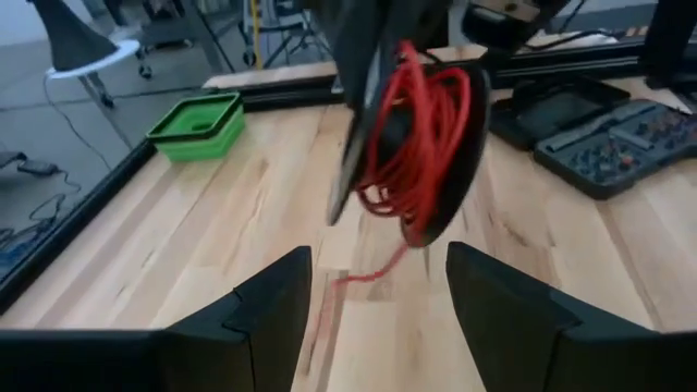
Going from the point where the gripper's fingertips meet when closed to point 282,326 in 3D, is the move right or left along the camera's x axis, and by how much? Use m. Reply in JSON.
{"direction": "left", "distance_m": 0.025}

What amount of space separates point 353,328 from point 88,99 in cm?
369.0

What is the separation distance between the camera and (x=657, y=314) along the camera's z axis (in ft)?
0.801

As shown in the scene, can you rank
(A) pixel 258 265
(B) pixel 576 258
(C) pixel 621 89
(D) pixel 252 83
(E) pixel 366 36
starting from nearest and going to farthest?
1. (E) pixel 366 36
2. (B) pixel 576 258
3. (A) pixel 258 265
4. (C) pixel 621 89
5. (D) pixel 252 83

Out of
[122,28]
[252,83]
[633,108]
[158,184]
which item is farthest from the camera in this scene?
[122,28]

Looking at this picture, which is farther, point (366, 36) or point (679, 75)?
point (679, 75)

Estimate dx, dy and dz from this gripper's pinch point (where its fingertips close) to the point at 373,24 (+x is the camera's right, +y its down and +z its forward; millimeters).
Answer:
(-1, -90, 32)

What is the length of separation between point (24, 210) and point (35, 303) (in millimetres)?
2139

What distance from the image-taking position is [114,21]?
3.117 metres

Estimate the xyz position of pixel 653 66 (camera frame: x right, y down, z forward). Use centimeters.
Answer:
(39.9, -17.5, 46.0)

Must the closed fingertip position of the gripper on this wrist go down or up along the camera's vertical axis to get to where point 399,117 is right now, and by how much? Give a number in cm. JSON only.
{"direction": "up", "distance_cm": 4.6}

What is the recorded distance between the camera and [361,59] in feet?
0.461

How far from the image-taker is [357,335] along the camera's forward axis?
27.6cm

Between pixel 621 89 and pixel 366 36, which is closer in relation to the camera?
pixel 366 36

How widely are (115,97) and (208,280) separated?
3.380 m

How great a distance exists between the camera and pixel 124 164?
0.527 m

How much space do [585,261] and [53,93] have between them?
14.010 feet

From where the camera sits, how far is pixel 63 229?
1.427ft

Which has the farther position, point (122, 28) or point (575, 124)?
point (122, 28)

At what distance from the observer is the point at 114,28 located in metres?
3.028

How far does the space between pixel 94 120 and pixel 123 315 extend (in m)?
3.056

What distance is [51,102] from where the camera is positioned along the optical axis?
3079 millimetres

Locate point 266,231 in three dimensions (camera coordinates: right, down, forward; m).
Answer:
(-0.093, 0.035, 0.386)

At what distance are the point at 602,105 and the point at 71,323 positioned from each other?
63.6 centimetres

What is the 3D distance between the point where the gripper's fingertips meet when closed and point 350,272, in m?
0.220

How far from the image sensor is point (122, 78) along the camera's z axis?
331.9cm

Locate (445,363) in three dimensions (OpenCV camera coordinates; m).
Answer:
(0.067, 0.116, 0.248)
